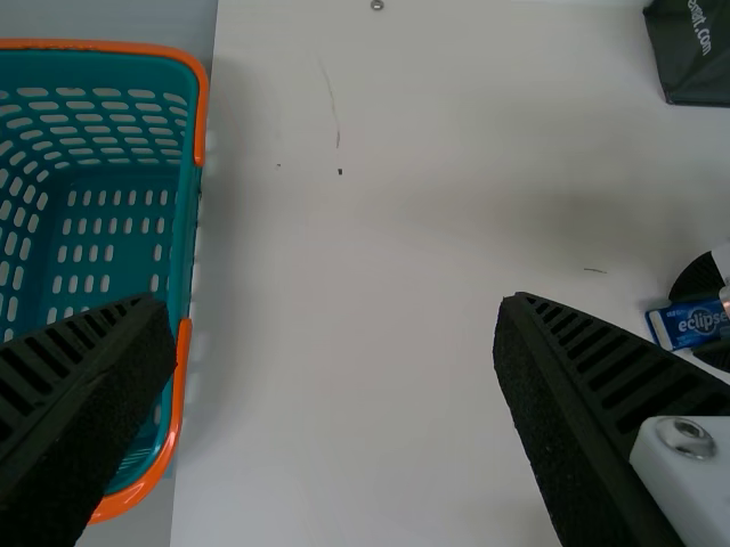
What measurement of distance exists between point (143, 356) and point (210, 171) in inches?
13.90

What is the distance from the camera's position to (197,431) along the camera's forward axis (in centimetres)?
34.8

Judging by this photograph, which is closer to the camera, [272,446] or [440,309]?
[272,446]

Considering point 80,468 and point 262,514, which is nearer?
point 80,468

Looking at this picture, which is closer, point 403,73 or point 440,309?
point 440,309

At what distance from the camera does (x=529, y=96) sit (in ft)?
1.523

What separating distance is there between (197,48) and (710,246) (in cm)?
62.1

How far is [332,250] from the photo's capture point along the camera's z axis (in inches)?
15.73

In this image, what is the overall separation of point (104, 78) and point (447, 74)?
0.330 metres

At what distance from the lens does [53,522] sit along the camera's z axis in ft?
0.221

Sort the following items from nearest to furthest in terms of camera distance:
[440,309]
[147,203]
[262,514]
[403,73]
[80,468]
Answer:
[80,468]
[262,514]
[440,309]
[403,73]
[147,203]

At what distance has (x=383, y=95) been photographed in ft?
1.474

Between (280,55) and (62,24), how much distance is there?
287 mm

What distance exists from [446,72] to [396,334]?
28.0 cm

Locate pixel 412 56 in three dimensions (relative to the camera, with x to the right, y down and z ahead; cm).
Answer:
(5.0, -22.1, 46.6)

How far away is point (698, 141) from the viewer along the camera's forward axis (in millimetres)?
466

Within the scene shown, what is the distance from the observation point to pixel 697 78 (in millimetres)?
451

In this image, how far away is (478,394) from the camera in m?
0.374

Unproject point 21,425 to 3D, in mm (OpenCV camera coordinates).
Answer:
(-53, 24, 67)

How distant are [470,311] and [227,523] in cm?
25.7

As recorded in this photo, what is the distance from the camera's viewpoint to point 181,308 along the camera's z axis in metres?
0.325

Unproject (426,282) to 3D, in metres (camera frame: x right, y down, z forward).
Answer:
(0.054, 0.014, 0.398)

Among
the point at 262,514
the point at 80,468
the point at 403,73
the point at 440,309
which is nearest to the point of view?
the point at 80,468
